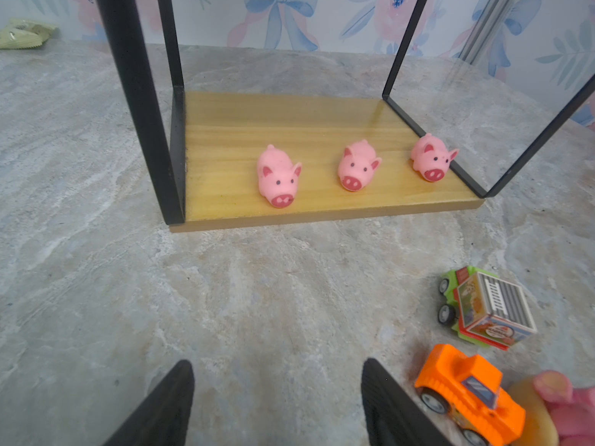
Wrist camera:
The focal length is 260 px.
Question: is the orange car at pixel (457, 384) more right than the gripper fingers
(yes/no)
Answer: Yes.

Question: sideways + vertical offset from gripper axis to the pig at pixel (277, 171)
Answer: The gripper should go 0.1 in right and 1.4 in up.

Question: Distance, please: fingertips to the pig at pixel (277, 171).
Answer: Around 5.2 in to the pig at pixel (277, 171).

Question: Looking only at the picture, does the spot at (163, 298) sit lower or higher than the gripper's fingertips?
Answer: In the picture, the spot at (163, 298) appears higher than the gripper's fingertips.

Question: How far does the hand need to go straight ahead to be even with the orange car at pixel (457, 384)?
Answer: Around 0.7 in forward.

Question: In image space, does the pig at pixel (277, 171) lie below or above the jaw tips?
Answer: In the photo, the pig at pixel (277, 171) is above the jaw tips.

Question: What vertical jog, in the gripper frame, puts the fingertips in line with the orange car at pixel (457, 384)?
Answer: 1.4 in down.

